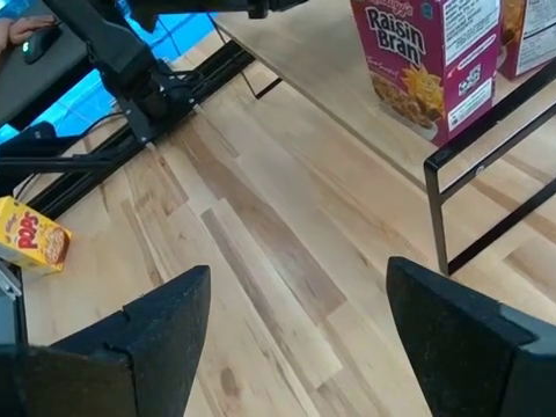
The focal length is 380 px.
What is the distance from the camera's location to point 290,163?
52.3cm

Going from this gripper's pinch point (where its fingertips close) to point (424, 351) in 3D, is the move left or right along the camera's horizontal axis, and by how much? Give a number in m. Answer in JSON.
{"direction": "right", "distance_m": 0.027}

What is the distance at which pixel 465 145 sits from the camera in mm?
232

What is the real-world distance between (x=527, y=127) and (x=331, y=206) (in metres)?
0.23

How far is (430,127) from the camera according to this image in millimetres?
263

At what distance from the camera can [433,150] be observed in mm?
276

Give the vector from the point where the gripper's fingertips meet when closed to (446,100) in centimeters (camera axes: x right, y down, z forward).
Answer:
(9.4, -8.3, 11.6)

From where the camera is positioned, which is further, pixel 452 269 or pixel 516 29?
pixel 452 269

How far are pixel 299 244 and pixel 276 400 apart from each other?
17.0 cm

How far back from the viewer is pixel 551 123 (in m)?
0.41

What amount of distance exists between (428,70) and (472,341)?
0.19 m

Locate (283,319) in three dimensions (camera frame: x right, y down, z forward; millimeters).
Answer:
(5, 121, 411)

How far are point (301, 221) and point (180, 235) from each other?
18.2 cm

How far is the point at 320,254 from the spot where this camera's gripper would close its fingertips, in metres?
0.33

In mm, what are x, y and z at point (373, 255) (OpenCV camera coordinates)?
(103, 51, 411)

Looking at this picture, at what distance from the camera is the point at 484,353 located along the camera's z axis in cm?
6.6

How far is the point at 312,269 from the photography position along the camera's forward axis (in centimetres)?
42.9

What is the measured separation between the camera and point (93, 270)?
22.14 inches

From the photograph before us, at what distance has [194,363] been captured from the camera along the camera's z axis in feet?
0.29

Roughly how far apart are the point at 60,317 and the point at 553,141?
26.17 inches

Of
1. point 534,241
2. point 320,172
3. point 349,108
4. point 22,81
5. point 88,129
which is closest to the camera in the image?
point 349,108

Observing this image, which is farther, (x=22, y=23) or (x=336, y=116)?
(x=22, y=23)

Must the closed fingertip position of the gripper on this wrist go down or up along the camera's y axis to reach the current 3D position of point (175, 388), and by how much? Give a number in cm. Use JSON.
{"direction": "down", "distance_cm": 1.9}

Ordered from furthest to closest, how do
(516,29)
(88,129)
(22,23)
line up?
(22,23)
(88,129)
(516,29)

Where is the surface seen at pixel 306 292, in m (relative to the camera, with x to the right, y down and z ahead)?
(0.031, 0.093, 0.418)

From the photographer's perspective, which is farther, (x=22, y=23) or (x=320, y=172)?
(x=22, y=23)

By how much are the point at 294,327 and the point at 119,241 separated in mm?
322
